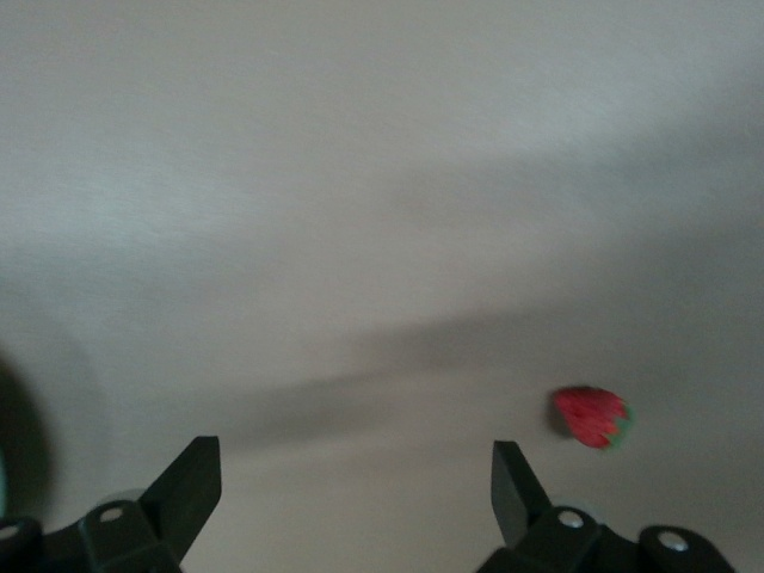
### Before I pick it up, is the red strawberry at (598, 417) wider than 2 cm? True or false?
true

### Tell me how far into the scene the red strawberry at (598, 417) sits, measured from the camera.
The depth is 0.234 m.

